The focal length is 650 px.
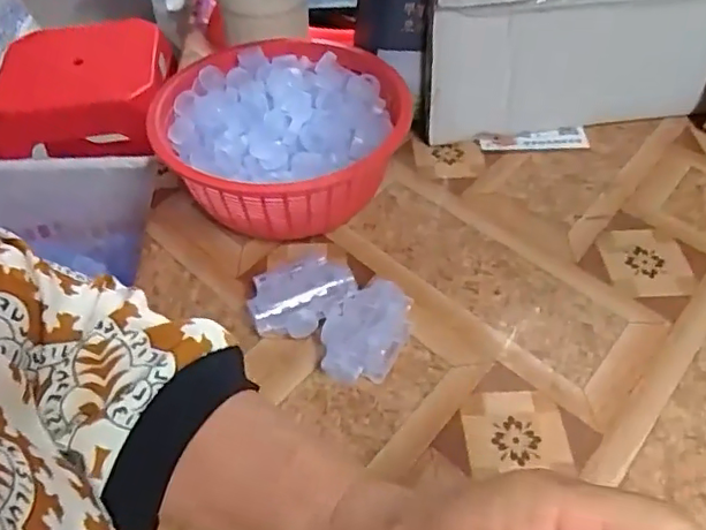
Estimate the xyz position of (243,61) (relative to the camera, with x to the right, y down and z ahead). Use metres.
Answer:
(-0.087, -0.162, 0.522)

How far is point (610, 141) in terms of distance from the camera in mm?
557

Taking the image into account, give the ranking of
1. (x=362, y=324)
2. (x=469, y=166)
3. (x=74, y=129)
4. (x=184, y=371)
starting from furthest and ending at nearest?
(x=74, y=129) > (x=469, y=166) > (x=362, y=324) > (x=184, y=371)

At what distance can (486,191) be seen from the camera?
1.709ft

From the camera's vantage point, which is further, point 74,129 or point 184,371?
point 74,129

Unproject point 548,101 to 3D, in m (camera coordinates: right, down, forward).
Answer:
(0.166, -0.138, 0.556)

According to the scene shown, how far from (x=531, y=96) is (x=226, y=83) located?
25.2 centimetres

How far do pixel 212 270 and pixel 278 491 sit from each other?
23.3cm

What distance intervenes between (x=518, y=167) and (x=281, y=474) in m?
0.356

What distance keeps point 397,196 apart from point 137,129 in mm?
743

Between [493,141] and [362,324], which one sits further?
[493,141]

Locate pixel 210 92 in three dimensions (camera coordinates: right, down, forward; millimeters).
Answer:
(-110, -133, 507)

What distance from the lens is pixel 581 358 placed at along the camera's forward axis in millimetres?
410

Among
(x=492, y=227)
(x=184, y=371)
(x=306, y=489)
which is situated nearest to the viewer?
(x=306, y=489)

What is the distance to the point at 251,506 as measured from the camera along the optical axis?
272 mm

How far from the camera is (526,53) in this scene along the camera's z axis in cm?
51.8

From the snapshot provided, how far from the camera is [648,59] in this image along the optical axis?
51.8cm

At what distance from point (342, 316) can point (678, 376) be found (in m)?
0.208

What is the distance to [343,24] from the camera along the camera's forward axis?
640 millimetres

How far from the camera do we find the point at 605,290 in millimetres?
445

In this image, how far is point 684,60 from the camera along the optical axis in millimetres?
516

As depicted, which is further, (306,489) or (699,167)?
(699,167)

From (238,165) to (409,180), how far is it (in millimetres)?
143
